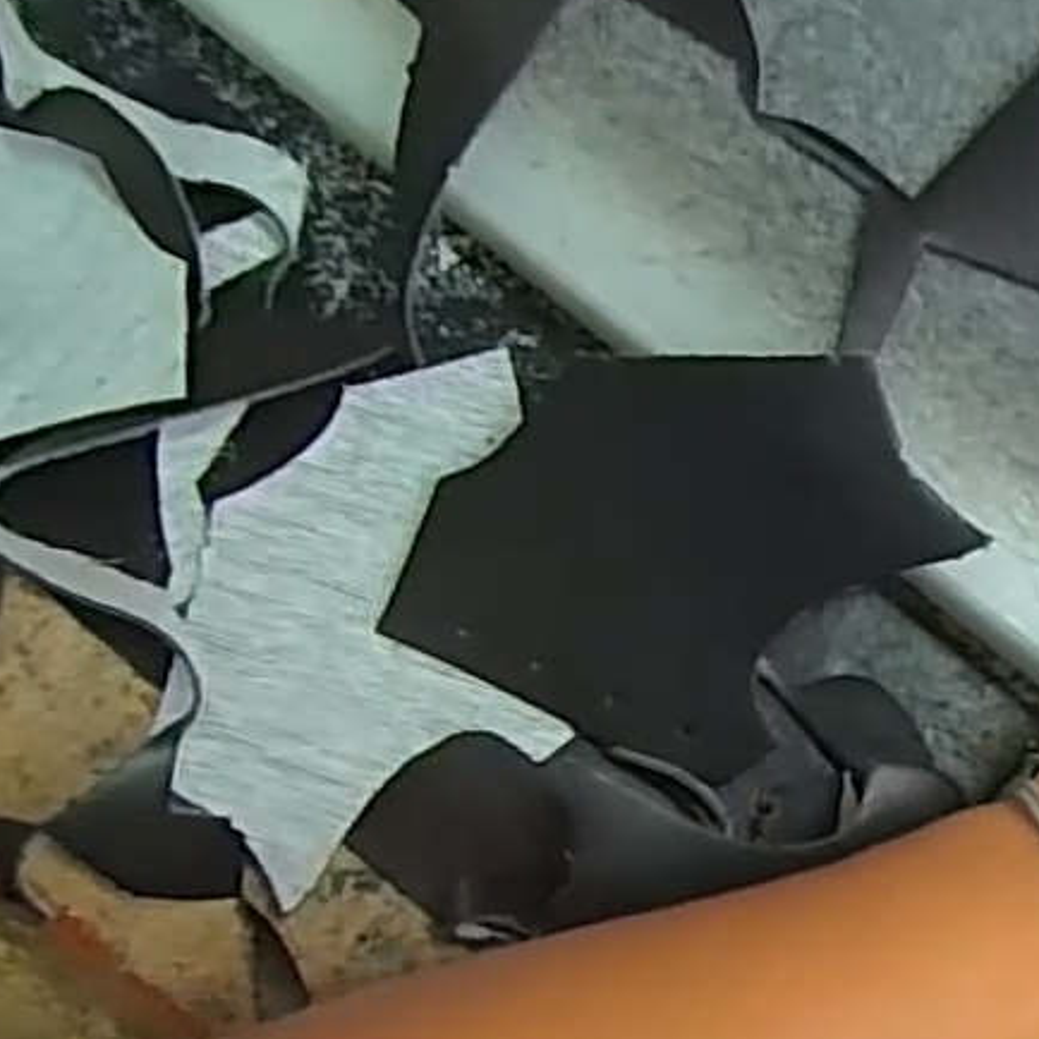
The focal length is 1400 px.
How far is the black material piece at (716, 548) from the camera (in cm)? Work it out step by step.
Edges: (517, 700), (869, 365)
True span ≈ 11.8 cm
Apparent span = √((869 - 517)² + (700 - 365)²) = 486 px
Distance = focal length · true span / apparent span = 1400 · 11.8 / 486 = 34.0 cm
